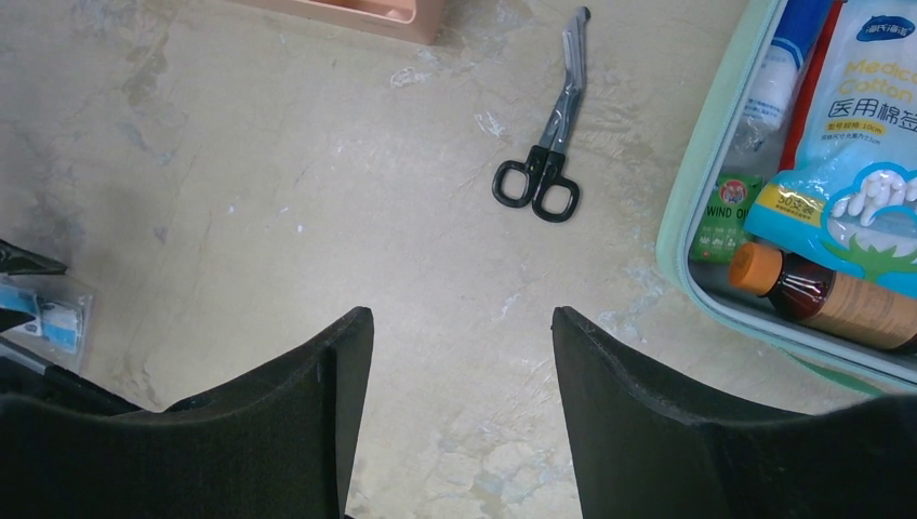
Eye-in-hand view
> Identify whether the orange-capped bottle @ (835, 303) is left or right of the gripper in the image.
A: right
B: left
A
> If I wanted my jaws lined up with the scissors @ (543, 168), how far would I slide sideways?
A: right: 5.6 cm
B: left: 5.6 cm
A
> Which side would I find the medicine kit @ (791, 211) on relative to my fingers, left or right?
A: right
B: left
A
